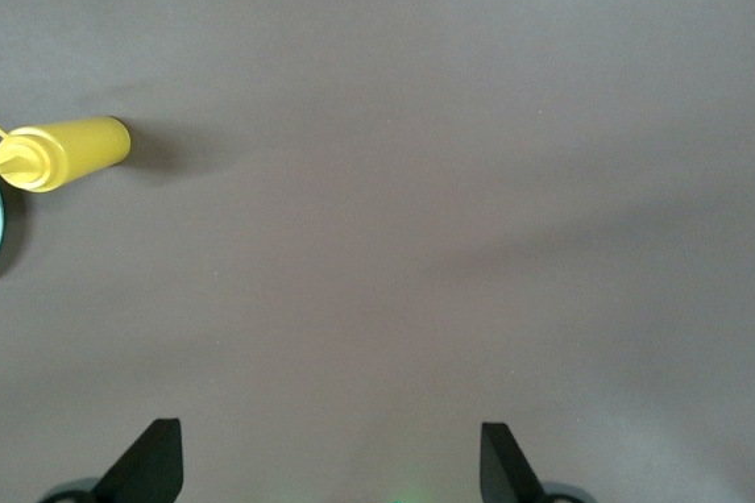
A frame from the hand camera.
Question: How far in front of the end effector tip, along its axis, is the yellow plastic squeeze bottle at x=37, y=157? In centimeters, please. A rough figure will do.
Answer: approximately 21 cm

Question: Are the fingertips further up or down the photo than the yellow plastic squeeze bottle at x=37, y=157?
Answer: down

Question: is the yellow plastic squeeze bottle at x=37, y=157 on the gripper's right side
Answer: no

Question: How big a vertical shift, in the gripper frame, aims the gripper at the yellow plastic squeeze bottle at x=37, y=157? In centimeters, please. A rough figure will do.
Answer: up 10 cm

